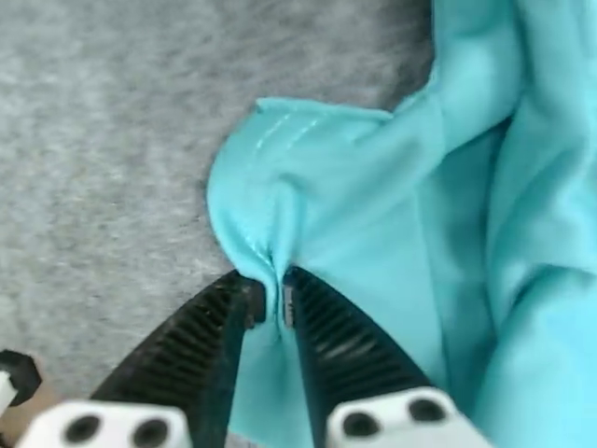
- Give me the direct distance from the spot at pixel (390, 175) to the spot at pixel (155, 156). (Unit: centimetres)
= 5.8
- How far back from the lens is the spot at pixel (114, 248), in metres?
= 0.117
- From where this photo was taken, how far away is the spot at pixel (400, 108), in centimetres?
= 9.8
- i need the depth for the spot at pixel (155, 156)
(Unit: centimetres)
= 10.6
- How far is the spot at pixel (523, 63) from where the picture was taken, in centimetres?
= 9.0
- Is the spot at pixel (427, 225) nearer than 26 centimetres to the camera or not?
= Yes
